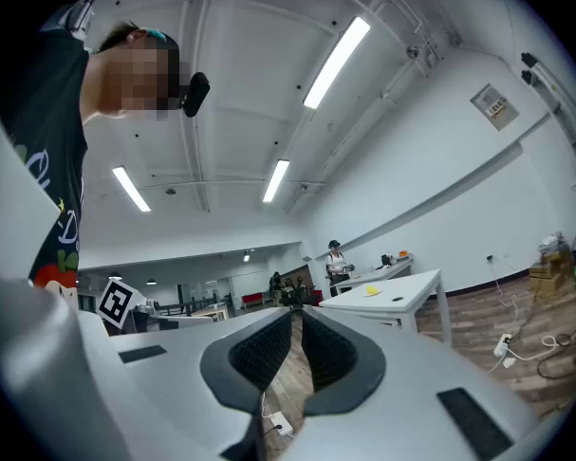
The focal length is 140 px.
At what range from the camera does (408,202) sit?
1822mm

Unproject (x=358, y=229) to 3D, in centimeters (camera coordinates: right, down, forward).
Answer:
(148.3, -3.5, 283.4)

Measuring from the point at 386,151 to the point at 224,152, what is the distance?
115.64 inches

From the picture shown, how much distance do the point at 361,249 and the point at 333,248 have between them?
2.379ft

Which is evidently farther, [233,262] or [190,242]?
[233,262]

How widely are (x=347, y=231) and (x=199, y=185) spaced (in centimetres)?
354.1

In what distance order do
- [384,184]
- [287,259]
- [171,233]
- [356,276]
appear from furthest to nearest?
[287,259] > [171,233] > [356,276] > [384,184]

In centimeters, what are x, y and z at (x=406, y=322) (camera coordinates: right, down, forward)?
(54.5, 42.2, 46.9)

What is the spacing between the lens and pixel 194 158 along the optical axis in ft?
7.680

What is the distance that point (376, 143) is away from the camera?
2.142 m

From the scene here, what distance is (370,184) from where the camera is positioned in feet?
7.949

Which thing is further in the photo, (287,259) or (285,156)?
(287,259)

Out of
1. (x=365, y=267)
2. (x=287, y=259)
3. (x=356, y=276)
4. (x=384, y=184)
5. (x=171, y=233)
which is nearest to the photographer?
(x=384, y=184)

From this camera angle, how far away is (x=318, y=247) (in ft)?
13.795

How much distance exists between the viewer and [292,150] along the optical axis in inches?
100.32

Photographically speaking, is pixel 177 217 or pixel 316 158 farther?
pixel 177 217

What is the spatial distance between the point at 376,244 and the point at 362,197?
3.174 feet

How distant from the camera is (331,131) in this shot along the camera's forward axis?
7.820 ft

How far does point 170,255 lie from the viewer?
9.990ft

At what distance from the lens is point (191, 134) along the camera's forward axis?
1882 millimetres

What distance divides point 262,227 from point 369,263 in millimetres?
3051

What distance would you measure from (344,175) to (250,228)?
288.7 cm

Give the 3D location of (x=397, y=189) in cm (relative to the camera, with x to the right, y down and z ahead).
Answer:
(179.4, -69.6, 196.9)
